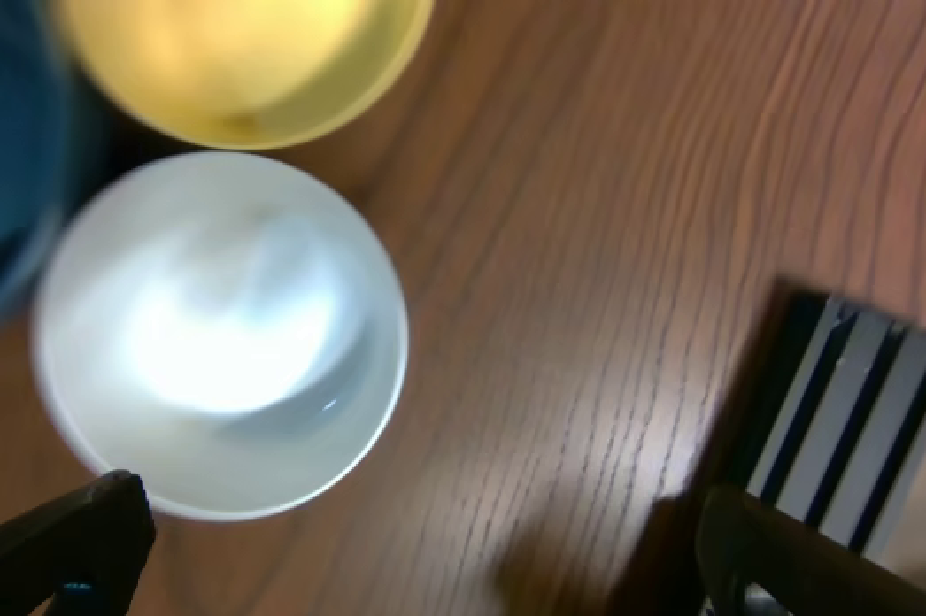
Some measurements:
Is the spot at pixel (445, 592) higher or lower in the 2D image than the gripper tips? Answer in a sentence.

The spot at pixel (445, 592) is lower in the 2D image.

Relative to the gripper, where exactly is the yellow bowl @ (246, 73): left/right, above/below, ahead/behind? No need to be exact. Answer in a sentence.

You'd move 0.07 m left, 0.06 m up and 0.17 m forward.

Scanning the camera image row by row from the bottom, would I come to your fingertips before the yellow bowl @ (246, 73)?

Yes.

